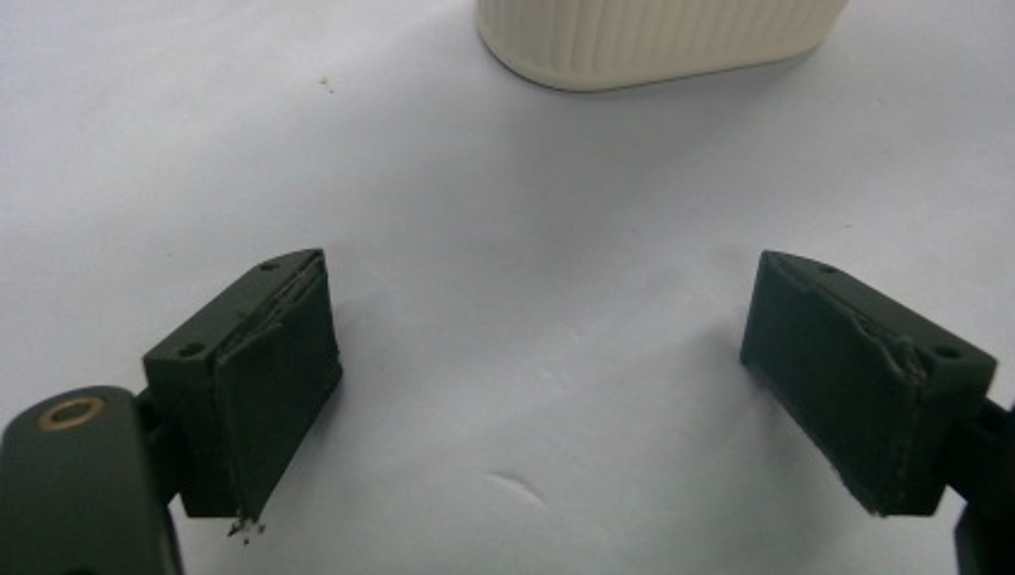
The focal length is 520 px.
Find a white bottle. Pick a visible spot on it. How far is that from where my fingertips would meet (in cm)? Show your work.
Where the fingertips would meet: at (554, 297), depth: about 11.2 cm
White bottle: at (582, 44), depth: about 11.6 cm
Forward = object depth - fingertip depth = 11.6 - 11.2 = 0.4 cm
Right of the fingertips: about 0.7 cm
Down from the fingertips: about -5.7 cm
Total distance = sqrt(forward^2 + right^2 + down^2) = sqrt(0.4^2 + 0.7^2 + (-5.7)^2) = 5.8 cm
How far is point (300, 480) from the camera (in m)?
0.093
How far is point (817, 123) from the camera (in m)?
0.128
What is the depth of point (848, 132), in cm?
12.7
